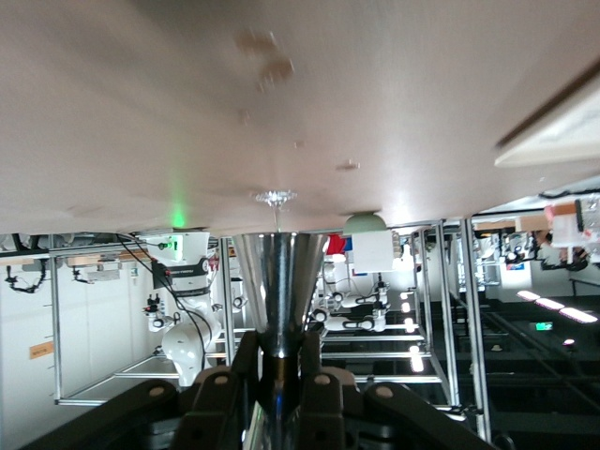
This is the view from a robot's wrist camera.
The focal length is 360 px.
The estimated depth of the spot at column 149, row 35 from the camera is 0.135 metres.
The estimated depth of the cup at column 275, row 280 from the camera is 0.140 metres.
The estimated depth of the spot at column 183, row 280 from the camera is 1.125 metres.
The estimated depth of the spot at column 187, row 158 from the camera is 0.314 metres.
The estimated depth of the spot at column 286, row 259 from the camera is 0.140 metres.
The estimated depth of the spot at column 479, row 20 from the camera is 0.142 metres.
